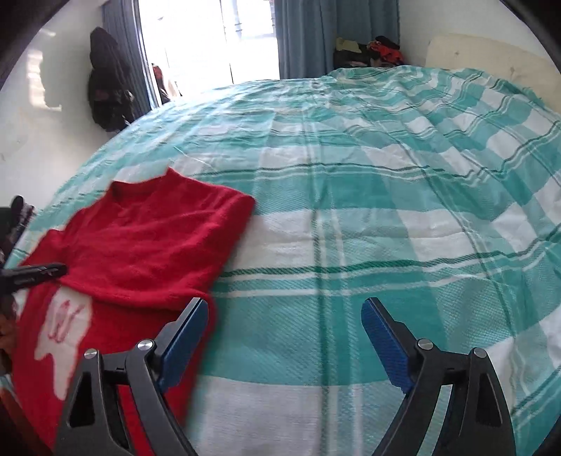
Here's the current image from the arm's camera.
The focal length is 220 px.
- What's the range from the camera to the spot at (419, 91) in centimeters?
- Roughly 55.0 centimetres from the viewpoint.
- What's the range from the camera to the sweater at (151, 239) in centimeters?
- Roughly 21.8 centimetres from the viewpoint.
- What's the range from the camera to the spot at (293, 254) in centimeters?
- Roughly 19.5 centimetres from the viewpoint.
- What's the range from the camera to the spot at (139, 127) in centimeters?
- Roughly 71.0 centimetres from the viewpoint.
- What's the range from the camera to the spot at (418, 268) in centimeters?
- Roughly 16.7 centimetres from the viewpoint.
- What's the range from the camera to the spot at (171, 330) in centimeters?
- Roughly 7.6 centimetres from the viewpoint.
